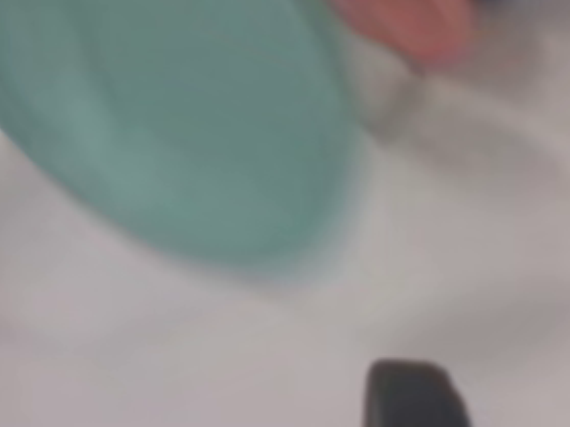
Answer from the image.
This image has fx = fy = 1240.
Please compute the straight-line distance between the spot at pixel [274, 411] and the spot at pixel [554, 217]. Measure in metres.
Looks like 0.148 metres.

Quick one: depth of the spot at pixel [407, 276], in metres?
Approximately 0.558 metres.

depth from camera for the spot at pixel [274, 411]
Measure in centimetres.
Around 56.5 centimetres.

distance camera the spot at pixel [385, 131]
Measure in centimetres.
I'd estimate 59.0 centimetres.

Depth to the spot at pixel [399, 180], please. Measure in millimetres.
Estimated at 577 millimetres.

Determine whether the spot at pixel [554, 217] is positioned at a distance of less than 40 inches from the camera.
Yes

